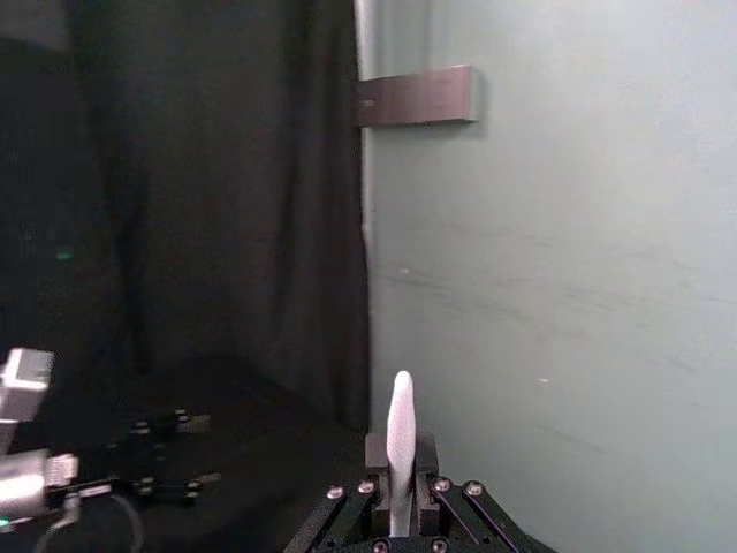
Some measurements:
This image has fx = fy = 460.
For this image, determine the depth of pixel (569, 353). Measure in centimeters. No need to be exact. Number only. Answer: 75
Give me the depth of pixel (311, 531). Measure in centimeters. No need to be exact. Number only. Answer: 11
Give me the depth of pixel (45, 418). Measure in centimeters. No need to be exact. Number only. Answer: 74
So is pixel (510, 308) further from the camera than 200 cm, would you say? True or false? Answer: false
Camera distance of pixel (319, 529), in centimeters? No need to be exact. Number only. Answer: 11
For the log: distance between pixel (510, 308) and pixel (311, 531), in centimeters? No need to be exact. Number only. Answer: 75
